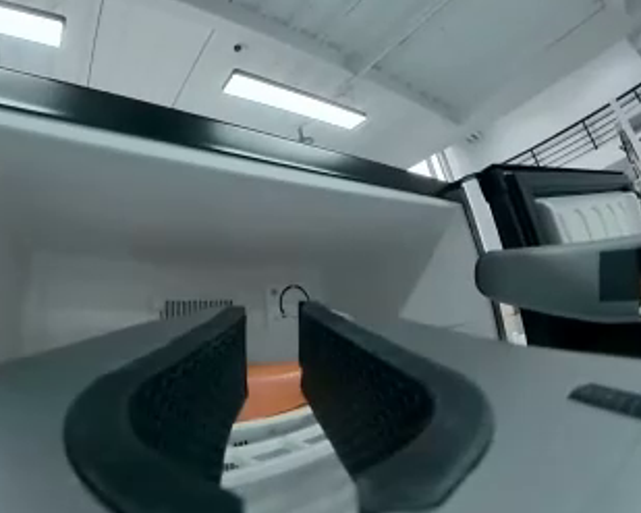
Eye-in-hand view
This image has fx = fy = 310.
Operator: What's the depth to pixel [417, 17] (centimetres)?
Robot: 174 cm.
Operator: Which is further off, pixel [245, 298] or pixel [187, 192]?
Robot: Pixel [245, 298].
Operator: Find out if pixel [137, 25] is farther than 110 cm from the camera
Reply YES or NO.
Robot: YES.
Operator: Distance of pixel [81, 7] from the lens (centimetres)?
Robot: 110 cm.
